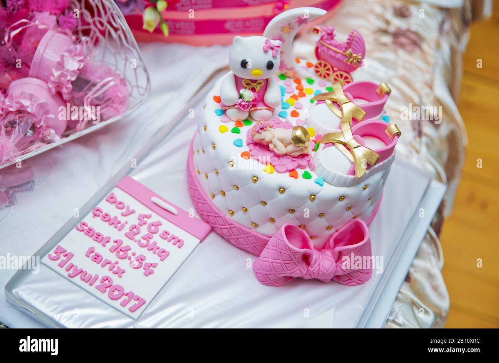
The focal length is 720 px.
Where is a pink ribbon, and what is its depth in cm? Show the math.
Location: (314, 261)
Opposite edges: (253, 264), (370, 251)
Size in pixels = sqrt((370 - 253)^2 + (264 - 251)^2) = 118 px
Actual size: about 12.8 cm
Distance = focal length * actual size / size in pixels = 720 * 12.8 / 118 = 78.1 cm
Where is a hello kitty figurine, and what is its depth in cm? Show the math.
Location: (252, 79)
Opposite edges: (245, 118), (259, 36)
Size in pixels = sqrt((259 - 245)^2 + (118 - 36)^2) = 83 px
Actual size: about 9.0 cm
Distance = focal length * actual size / size in pixels = 720 * 9.0 / 83 = 78.1 cm
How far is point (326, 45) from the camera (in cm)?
85.2
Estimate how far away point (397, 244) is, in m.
0.858
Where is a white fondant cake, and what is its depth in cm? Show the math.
Location: (277, 188)
Opposite edges: (194, 138), (374, 207)
Size in pixels = sqrt((374 - 194)^2 + (207 - 138)^2) = 193 px
Actual size: about 20.6 cm
Distance = focal length * actual size / size in pixels = 720 * 20.6 / 193 = 76.8 cm
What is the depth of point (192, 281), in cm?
80.4
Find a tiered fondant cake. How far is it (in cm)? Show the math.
Location: (294, 153)
Opposite edges: (292, 10), (294, 277)
Size in pixels = sqrt((294 - 292)^2 + (277 - 10)^2) = 267 px
Actual size: about 29.1 cm
Distance = focal length * actual size / size in pixels = 720 * 29.1 / 267 = 78.5 cm
